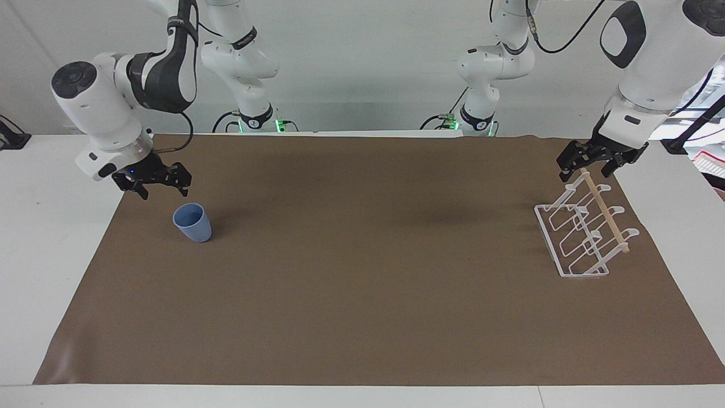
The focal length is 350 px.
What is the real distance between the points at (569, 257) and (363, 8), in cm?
124.9
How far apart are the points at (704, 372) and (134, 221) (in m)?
1.520
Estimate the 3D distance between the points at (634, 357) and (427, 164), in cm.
74.0
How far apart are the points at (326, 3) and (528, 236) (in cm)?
121.3
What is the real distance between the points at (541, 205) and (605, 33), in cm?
58.6
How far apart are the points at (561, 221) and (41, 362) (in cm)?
139.0
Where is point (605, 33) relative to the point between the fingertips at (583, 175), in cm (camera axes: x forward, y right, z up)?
-15.1, -6.0, 22.5
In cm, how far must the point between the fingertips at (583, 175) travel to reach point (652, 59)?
28.0
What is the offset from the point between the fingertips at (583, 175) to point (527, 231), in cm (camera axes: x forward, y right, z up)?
28.6, 1.6, -13.9
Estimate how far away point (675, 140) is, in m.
1.252
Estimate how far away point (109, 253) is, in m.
0.962
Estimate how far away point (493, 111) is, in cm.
126.3
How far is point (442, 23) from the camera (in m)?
1.549
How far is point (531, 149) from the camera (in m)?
1.212
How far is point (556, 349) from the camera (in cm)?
83.0
